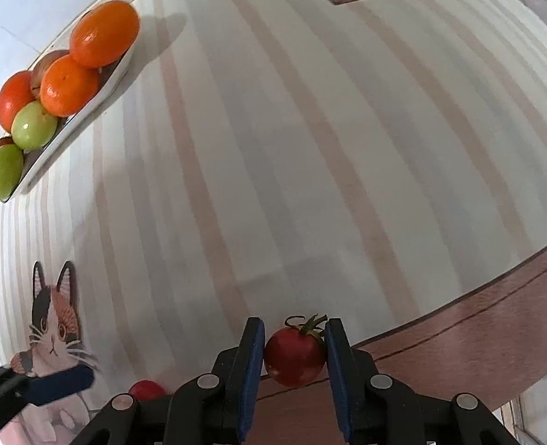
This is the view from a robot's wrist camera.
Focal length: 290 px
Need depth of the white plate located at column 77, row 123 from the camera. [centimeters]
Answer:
Around 22.6 cm.
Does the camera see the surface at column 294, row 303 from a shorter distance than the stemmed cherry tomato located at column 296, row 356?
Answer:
No.
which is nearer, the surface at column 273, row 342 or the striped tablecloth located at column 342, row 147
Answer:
The surface at column 273, row 342.
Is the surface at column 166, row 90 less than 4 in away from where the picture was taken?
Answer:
No.
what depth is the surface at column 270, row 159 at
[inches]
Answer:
Around 6.6 in.
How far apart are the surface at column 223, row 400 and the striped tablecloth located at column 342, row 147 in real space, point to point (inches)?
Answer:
Around 5.4 in.
